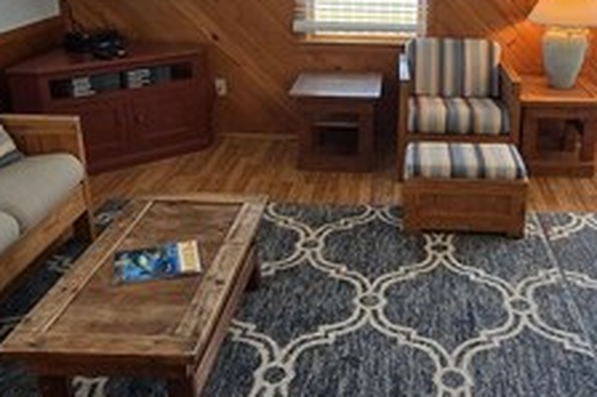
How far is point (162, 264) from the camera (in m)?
2.254
